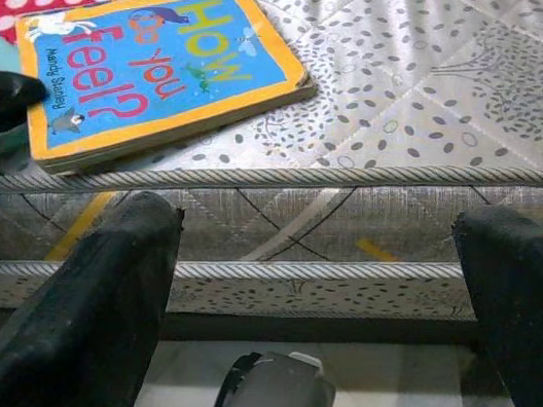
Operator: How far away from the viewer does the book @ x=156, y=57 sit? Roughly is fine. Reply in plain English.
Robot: About 318 mm from the camera.
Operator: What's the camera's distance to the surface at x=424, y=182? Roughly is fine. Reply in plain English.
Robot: 244 mm.
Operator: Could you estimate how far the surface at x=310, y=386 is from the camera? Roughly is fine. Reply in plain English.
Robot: The surface at x=310, y=386 sits about 291 mm away.
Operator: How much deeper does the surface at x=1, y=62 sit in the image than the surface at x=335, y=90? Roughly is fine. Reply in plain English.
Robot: About 52 mm further away.
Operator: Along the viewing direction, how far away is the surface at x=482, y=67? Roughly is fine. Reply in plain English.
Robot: Approximately 283 mm.
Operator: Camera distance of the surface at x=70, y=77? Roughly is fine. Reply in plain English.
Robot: That's 313 mm.
